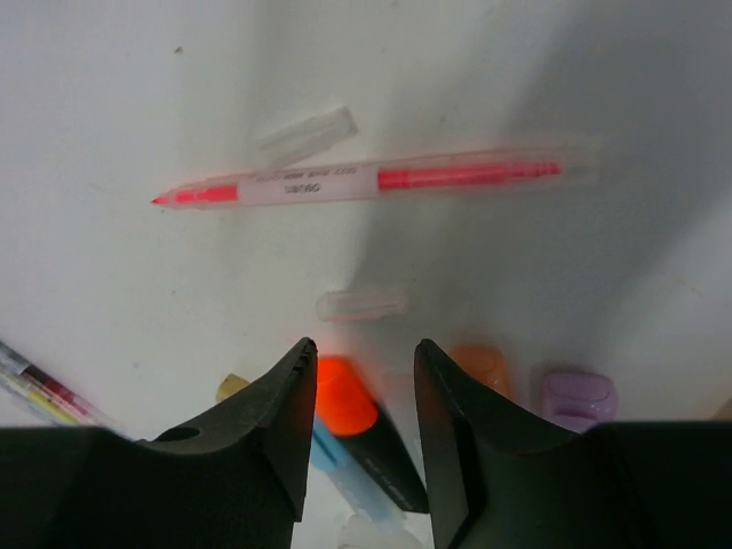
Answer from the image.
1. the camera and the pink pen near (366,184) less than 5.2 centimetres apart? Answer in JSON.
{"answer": false}
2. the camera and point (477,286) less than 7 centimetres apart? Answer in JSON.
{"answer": false}
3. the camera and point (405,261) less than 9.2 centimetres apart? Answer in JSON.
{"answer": false}
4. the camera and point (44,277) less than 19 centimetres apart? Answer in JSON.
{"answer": false}
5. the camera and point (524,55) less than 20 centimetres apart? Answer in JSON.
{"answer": true}
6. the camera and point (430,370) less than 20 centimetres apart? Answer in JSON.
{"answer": true}
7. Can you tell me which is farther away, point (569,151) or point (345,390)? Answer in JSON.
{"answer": "point (345,390)"}
